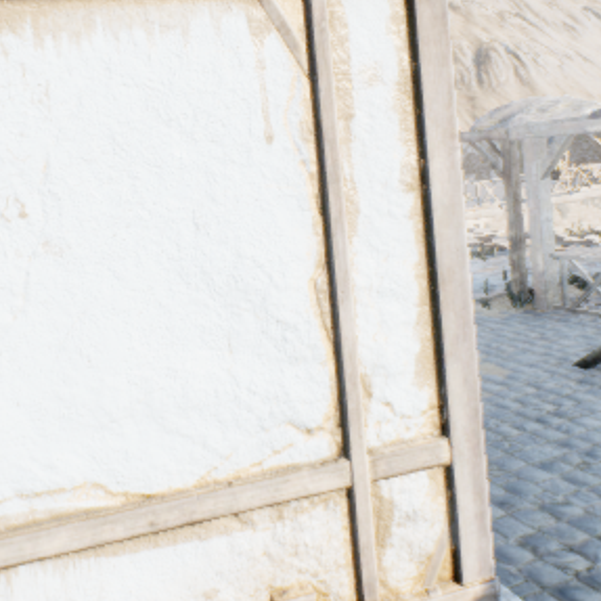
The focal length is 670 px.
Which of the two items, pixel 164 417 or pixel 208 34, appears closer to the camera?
pixel 208 34

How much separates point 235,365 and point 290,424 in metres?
0.30

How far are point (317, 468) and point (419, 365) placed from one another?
55cm

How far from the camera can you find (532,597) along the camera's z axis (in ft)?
15.6

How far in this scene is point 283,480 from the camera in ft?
8.25

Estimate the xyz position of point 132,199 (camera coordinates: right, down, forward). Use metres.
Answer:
(-0.56, -0.34, 2.15)

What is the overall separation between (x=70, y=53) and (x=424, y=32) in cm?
130

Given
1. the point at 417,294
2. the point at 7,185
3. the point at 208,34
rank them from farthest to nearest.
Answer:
the point at 417,294
the point at 208,34
the point at 7,185

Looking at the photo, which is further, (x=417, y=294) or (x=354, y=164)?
(x=417, y=294)

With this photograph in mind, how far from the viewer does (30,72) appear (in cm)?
194

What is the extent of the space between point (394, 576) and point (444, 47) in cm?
200

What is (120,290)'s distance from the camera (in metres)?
2.19

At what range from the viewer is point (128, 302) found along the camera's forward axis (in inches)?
86.9

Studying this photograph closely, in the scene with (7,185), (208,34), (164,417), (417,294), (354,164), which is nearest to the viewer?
(7,185)

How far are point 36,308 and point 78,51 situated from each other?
850 mm

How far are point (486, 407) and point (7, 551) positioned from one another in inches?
250

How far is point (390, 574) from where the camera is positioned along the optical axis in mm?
2802

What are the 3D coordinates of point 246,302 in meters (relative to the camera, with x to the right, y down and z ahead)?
(-0.21, 0.00, 2.38)

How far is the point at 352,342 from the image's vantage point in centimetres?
254

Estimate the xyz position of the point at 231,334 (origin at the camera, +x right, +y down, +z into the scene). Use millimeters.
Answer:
(-256, 106, 2380)

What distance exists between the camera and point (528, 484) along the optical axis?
20.2ft

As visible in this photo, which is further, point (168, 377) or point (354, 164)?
point (354, 164)

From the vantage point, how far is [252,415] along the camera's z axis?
2.46 meters
